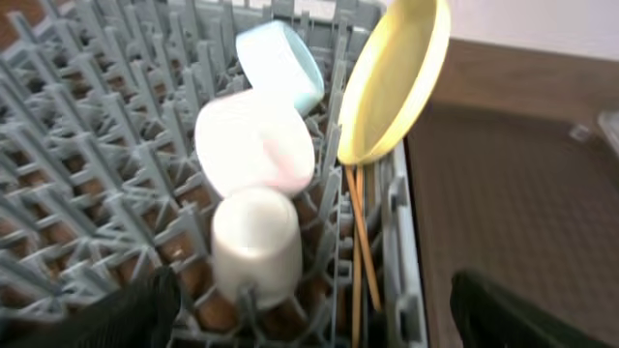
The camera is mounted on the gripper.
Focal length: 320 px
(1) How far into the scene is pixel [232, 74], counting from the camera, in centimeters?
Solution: Its depth is about 46.2cm.
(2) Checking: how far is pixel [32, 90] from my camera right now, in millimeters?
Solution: 399mm from the camera.
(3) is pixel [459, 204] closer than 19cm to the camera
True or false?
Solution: false
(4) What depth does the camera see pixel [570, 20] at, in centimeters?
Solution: It's roughly 58.5cm from the lens.
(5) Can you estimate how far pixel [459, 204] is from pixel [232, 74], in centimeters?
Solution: 35.6cm
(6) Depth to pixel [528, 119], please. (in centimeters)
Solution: Estimated at 47.9cm.
